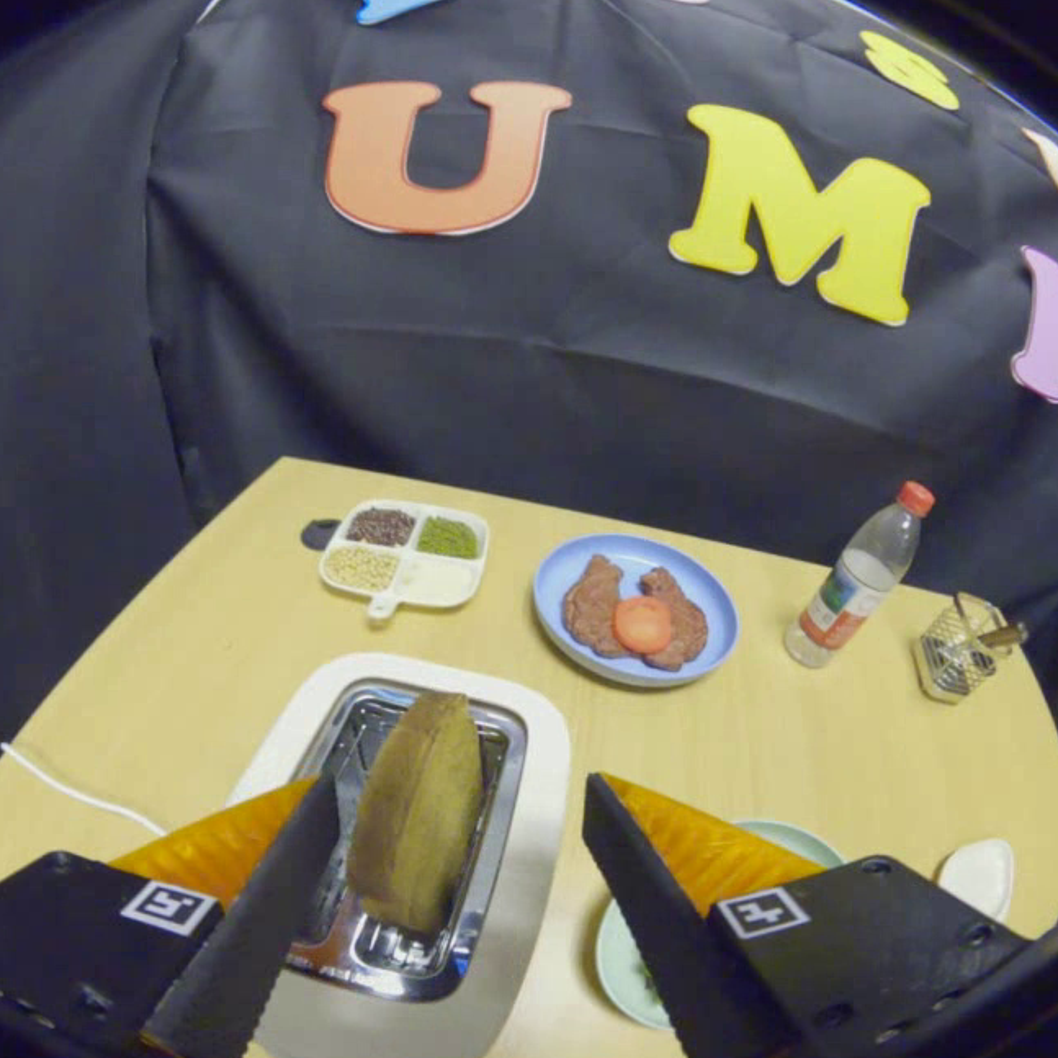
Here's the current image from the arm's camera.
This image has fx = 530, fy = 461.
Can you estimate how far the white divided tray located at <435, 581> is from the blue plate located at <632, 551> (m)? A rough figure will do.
About 0.22 m, straight-line.
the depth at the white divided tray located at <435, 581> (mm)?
Roughly 493 mm from the viewpoint.
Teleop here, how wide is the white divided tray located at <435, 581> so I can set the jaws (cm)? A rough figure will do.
The white divided tray located at <435, 581>: about 16 cm.
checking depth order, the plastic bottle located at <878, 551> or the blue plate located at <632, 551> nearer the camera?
The plastic bottle, by the look of it.
